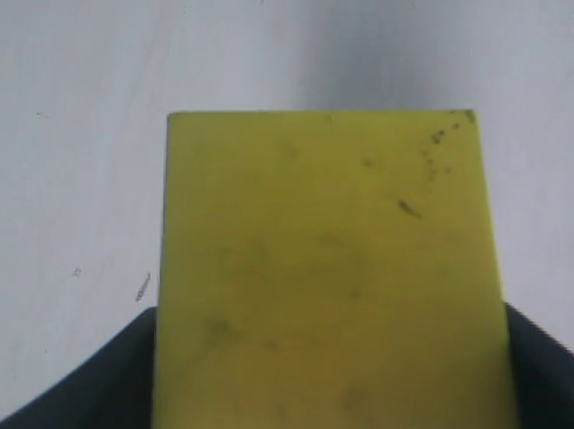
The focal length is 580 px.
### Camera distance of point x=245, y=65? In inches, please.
12.2 in

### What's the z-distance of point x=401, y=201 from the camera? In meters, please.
0.103 m

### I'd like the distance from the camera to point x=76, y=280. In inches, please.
11.1 in

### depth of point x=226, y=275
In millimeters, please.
99 mm

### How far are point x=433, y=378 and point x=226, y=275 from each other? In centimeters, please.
3.8 cm

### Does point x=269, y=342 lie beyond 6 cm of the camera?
Yes

